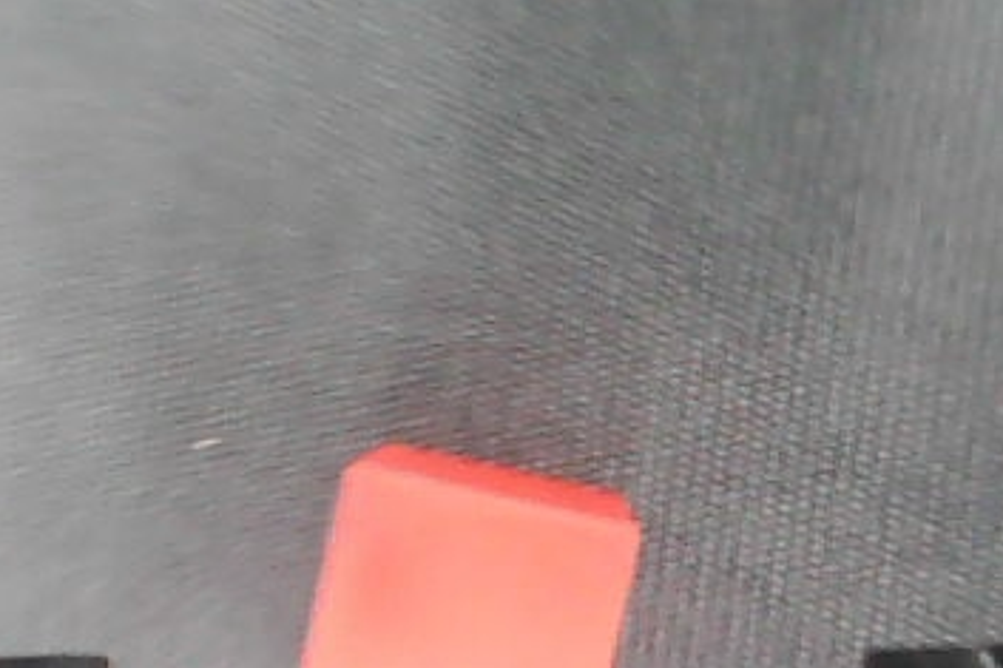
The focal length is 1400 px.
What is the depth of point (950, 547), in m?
0.19
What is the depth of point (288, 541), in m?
0.19
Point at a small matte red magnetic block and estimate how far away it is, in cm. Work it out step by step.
Location: (475, 578)
Opposite edges: (315, 598), (612, 663)
Span in pixels = sqrt((612 - 315)^2 + (663 - 598)^2) = 304 px
Physical span ≈ 3.6 cm
Distance from the camera = focal length * physical span / span in pixels = 1400 * 3.6 / 304 = 16.6 cm
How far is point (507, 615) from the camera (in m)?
0.16
